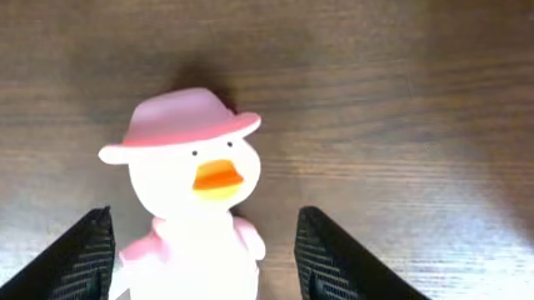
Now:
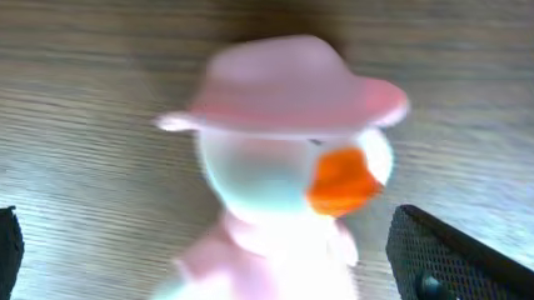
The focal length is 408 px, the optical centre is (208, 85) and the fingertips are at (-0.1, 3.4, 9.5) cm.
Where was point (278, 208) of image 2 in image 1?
[179, 202]
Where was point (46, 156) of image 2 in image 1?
[28, 198]
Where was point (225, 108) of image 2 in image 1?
[139, 140]
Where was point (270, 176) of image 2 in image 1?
[171, 181]
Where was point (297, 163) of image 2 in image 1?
[186, 170]
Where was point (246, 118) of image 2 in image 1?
[152, 145]
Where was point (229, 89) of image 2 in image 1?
[143, 126]
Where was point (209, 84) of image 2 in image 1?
[132, 125]
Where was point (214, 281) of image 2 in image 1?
[144, 263]
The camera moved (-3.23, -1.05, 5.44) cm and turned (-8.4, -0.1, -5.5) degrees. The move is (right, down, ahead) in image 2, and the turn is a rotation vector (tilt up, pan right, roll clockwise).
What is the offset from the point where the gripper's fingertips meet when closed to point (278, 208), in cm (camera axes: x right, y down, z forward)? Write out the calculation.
Match in image 1: (179, 202)
Lens distortion: small
Corrected for the turn = (179, 202) rotated by (8.4, 0.1, 5.5) degrees = (173, 136)
Shift in x = 173 - 278 = -105 px
Pixels from centre = 173 - 208 = -35 px
Depth = (focal length * move right - pixels from centre * move ahead) / shift = (408 * (-3.23) - (-35) * 5.44) / (-105) = (-1317.84 - (-190.4)) / (-105) = -1127.44 / (-105) = 10.7 cm
Right of the camera = (x - centre x) * depth / focal length = (278 - 208) * 10.7 / 408 = 1.8 cm
Down from the camera = (y - centre y) * depth / focal length = (208 - 85) * 10.7 / 408 = 3.2 cm
From the fingertips = (right, down, depth) - fingertips = (1.8, 3.2, 10.7) - (-0.1, 3.4, 9.5) = (1.9, -0.2, 1.2) cm
Would closing now pinch that exact spot? maybe
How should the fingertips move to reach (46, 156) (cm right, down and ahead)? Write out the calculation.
Match in image 1: (28, 198)
Lens distortion: small
Corrected for the turn = (28, 198) rotated by (8.4, 0.1, 5.5) degrees = (27, 119)
Shift in y = 119 - 156 = -37 px
Pixels from centre = 119 - 85 = 34 px
Depth = (focal length * move down - pixels from centre * move ahead) / shift = (408 * (-1.05) - 34 * 5.44) / (-37) = (-428.4 - 184.96) / (-37) = -613.36 / (-37) = 16.6 cm
Right of the camera = (x - centre x) * depth / focal length = (46 - 208) * 16.6 / 408 = -6.6 cm
Down from the camera = (y - centre y) * depth / focal length = (156 - 85) * 16.6 / 408 = 2.9 cm
From the fingertips = (right, down, depth) - fingertips = (-6.6, 2.9, 16.6) - (-0.1, 3.4, 9.5) = (-6.5, -0.5, 7.1) cm
Would closing now pinch that exact spot? no
